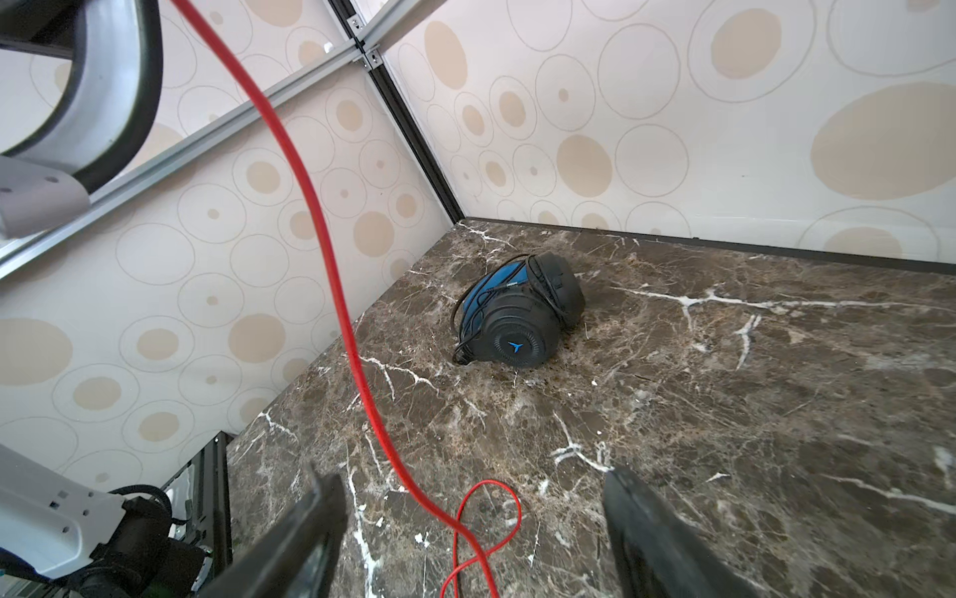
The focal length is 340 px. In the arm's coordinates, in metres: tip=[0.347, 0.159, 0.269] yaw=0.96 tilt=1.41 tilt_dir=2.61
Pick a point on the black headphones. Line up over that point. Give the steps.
Black headphones: at (523, 304)
Going straight down, the gripper lands: below the image
Offset right in the image ~ -0.013 m
Offset up in the image ~ 0.266 m
Image right, in the arm's axes = (cos(yaw), sin(yaw)) = (cos(0.96), sin(0.96)) = (0.574, 0.819)
Image up, in the arm's axes = (-sin(yaw), cos(yaw)) = (-0.819, 0.574)
Move = offset right * image right + offset up * image up = -0.013 * (0.574, 0.819) + 0.266 * (-0.819, 0.574) = (-0.225, 0.142) m
Goal = tip + move = (0.347, 0.159) + (-0.225, 0.142) = (0.122, 0.301) m
Length of the move = sqrt((-0.225)**2 + 0.142**2) = 0.266 m
Lined up already (within 0.02 m)? 0.266 >= 0.02, so no
